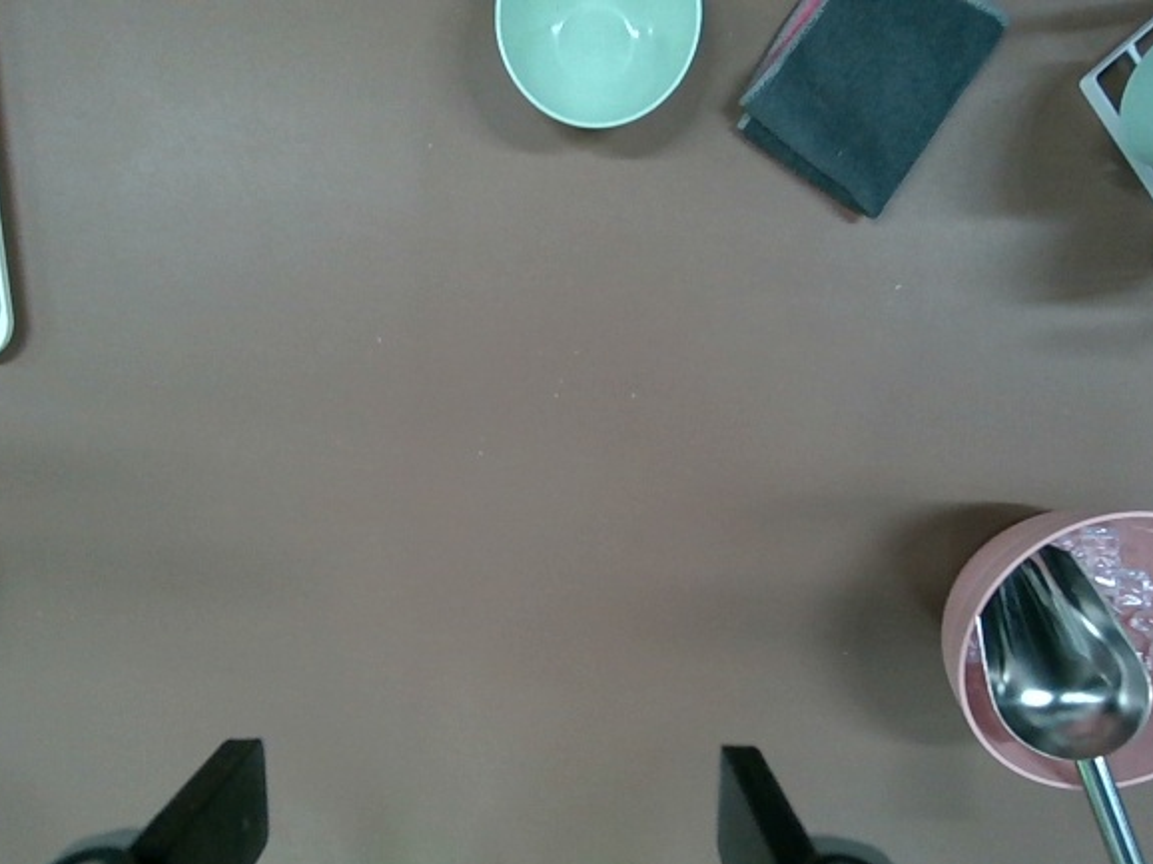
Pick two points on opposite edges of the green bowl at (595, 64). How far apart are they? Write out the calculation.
True size ≈ 11.2 cm
Opposite edges: (505, 63), (689, 63)
Size in the image = 689 - 505 = 184 px
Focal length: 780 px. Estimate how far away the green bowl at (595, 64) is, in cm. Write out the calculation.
Depth = focal length × true size / size in the image = 780 × 11.2 / 184 = 47.5 cm
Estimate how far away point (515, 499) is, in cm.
57.7
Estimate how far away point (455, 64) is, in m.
0.51
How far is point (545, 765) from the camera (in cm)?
63.1
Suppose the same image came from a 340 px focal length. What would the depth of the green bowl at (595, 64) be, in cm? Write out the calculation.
Depth = focal length × true size / size in the image = 340 × 11.2 / 184 = 20.7 cm
